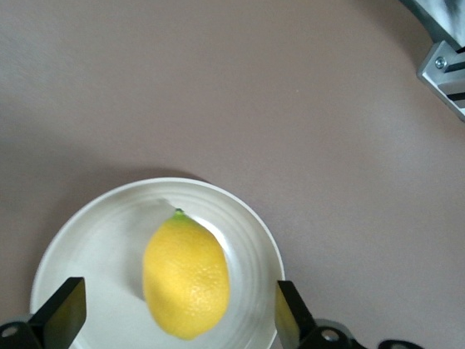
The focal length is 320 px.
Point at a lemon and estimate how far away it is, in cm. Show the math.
Position in the image: (186, 276)
Opposite edges: (148, 242), (222, 316)
Apparent size = sqrt((222 - 148)^2 + (316 - 242)^2) = 105 px
Physical size: about 7.3 cm
Distance from the camera = focal length * physical size / apparent size = 320 * 7.3 / 105 = 22.2 cm
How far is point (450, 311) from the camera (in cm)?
34.5
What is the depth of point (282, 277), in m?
0.268
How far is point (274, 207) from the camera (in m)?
0.290
